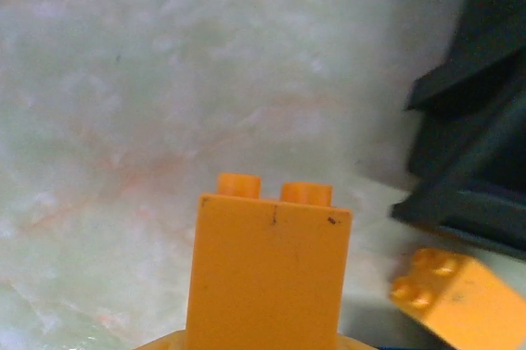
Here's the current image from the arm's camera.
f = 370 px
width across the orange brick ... 0.032 m
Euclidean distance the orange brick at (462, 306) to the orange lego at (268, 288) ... 0.101 m
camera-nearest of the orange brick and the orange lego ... the orange lego
